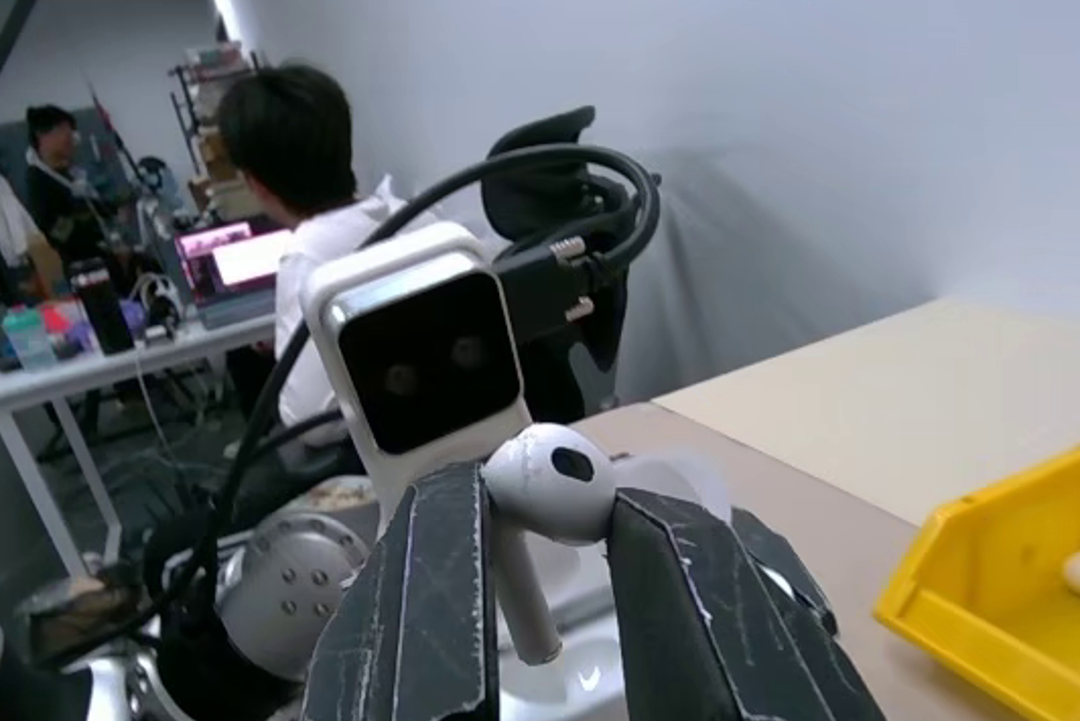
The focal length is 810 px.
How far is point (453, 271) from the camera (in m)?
0.185
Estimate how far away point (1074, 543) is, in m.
0.420
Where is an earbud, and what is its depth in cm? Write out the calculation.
Location: (551, 480)
Opposite edges: (496, 452), (612, 511)
Span in pixels = √((612 - 496)² + (511 - 452)²) = 130 px
Actual span ≈ 1.6 cm
Depth = focal length · actual span / span in pixels = 810 · 1.6 / 130 = 10.0 cm
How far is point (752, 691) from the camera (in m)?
0.062
